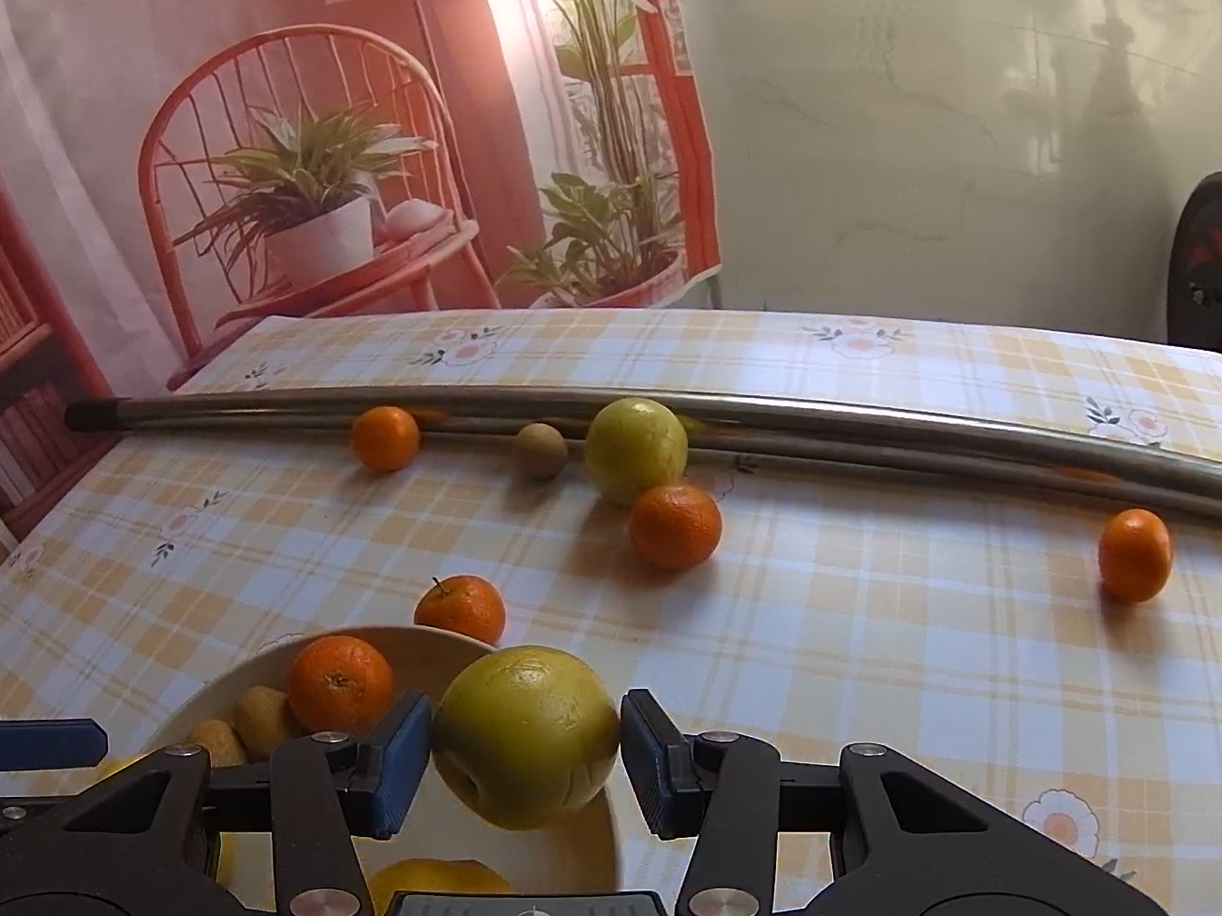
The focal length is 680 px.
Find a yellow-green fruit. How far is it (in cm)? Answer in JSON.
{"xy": [523, 731], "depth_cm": 12.9}
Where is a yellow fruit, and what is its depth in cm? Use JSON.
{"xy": [418, 874], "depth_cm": 14.4}
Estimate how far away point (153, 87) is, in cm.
53.2
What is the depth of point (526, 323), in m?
0.486
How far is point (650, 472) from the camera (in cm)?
28.1
